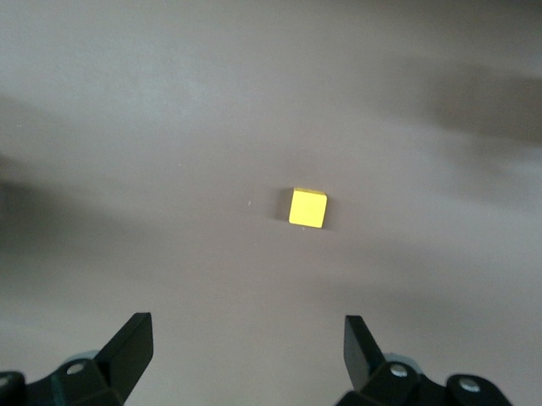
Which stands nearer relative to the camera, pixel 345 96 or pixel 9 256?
pixel 345 96

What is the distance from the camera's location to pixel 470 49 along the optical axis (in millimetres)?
473

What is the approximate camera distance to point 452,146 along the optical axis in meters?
0.50

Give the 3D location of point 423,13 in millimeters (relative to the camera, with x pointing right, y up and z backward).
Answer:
(217, 277, -469)

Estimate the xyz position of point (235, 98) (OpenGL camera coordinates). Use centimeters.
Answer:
(-5.9, 16.4, -50.6)

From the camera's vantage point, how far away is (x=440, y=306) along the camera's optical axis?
1.766 ft

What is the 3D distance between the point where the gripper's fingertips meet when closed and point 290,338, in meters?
0.44

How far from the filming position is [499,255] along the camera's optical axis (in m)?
0.52

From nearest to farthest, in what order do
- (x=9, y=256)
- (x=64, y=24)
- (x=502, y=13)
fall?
(x=502, y=13), (x=64, y=24), (x=9, y=256)

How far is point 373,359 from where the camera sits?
11.4 cm

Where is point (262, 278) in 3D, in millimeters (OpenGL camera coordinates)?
(-17, -125, -550)

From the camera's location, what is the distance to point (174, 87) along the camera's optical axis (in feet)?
1.67

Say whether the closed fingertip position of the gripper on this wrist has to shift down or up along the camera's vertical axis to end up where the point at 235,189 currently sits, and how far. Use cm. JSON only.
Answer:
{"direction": "up", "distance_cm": 8.4}

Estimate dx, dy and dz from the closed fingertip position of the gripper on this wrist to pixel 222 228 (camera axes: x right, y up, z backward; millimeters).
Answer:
(-73, 19, -377)

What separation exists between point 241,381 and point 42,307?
15.09 inches

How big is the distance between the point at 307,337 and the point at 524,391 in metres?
0.38

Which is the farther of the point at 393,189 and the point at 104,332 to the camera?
the point at 104,332

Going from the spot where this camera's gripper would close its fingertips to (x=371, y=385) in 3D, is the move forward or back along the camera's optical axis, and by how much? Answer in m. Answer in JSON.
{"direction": "back", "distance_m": 0.064}

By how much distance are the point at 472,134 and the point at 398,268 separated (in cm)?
23.7

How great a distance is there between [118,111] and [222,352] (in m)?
0.44

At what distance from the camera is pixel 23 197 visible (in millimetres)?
554

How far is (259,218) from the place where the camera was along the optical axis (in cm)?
53.5

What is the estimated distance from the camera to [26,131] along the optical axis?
53.5 centimetres

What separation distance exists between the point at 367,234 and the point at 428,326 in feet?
0.62

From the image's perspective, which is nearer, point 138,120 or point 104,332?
point 138,120

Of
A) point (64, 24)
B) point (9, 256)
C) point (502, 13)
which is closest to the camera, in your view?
point (502, 13)

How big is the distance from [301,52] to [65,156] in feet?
1.36
